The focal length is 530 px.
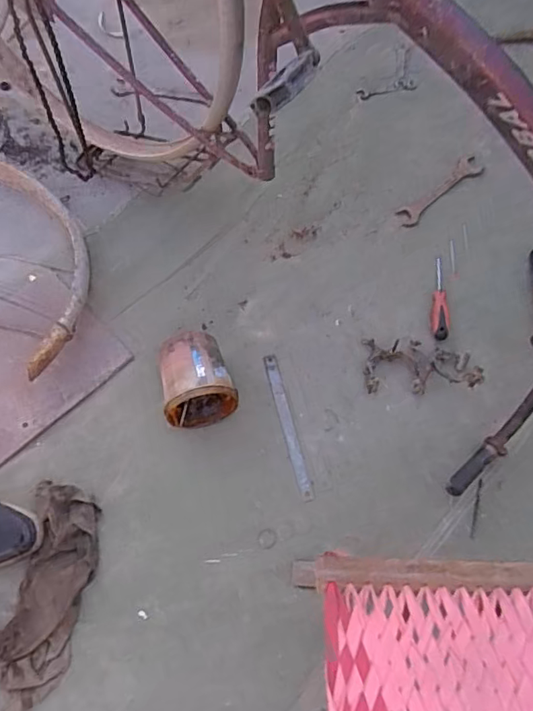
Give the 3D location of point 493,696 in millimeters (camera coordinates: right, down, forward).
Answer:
(236, 354, 550)

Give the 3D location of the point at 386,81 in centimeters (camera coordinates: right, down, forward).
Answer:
(27.6, -62.9, 121.8)

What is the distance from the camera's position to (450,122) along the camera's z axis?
46.49 inches

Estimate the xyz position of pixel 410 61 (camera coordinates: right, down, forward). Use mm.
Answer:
(334, -679, 1224)

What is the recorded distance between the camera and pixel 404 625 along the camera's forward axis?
0.57 metres

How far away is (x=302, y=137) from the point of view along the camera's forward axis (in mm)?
1180

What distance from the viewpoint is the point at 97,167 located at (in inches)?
43.70

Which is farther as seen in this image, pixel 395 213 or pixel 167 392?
pixel 395 213

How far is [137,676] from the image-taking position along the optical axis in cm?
78.9

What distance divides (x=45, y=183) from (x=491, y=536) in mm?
1114

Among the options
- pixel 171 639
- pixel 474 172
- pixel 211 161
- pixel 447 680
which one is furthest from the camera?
pixel 474 172

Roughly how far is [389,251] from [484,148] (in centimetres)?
33.4

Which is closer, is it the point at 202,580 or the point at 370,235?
the point at 202,580

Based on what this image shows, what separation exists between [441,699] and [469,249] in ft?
2.61

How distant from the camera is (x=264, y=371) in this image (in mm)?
974

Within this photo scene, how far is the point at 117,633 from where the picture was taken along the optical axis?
0.81m

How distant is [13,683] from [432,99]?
136.4 cm

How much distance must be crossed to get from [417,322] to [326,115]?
1.766 feet

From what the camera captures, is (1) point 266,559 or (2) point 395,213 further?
(2) point 395,213

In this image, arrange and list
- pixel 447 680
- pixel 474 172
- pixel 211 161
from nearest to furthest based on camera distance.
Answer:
pixel 447 680, pixel 211 161, pixel 474 172

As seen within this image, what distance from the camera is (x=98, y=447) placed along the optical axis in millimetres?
921

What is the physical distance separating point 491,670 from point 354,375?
513mm

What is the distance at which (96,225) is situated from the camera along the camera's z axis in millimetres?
1100
